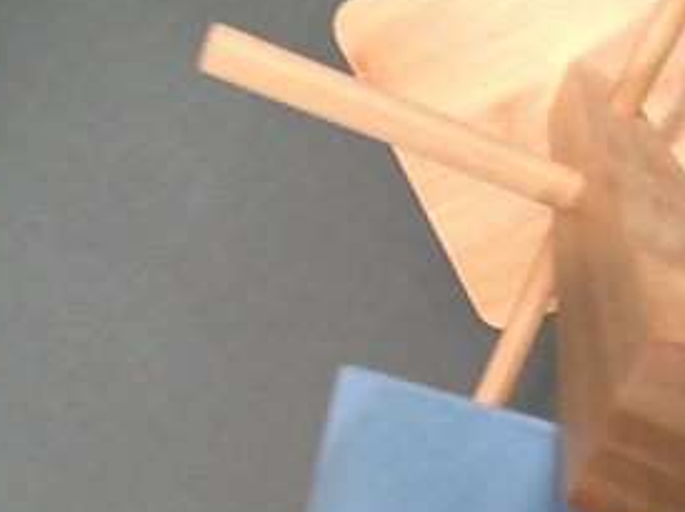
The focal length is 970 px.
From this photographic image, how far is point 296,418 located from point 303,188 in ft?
0.391

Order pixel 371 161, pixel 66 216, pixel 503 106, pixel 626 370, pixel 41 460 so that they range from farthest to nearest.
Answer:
pixel 41 460
pixel 66 216
pixel 371 161
pixel 503 106
pixel 626 370

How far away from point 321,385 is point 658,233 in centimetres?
35.3

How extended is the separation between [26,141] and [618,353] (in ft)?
1.380

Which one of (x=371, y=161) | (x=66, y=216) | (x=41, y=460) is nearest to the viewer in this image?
(x=371, y=161)

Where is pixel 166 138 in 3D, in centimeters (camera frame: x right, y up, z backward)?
(-8.1, 5.3, -47.4)

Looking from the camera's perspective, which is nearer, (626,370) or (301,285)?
(626,370)

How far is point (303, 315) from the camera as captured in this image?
48.3cm

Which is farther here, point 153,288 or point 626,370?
point 153,288

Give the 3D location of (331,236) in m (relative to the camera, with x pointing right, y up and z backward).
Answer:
(-0.004, 0.009, -0.470)

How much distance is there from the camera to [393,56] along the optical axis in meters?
0.432

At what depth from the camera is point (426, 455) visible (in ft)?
0.455

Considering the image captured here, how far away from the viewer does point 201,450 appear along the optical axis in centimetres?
51.5

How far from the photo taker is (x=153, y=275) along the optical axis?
0.494 meters

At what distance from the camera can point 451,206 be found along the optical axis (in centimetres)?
44.5

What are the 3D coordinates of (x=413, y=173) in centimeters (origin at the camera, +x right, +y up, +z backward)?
(3.3, 3.6, -44.4)

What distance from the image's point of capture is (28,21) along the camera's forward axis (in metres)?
0.473

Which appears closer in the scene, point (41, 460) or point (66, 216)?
point (66, 216)

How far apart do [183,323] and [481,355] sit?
15.0cm

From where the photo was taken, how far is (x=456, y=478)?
0.136 metres

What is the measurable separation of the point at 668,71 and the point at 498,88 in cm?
7.2

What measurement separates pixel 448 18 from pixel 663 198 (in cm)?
25.8

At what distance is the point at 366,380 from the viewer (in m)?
0.148
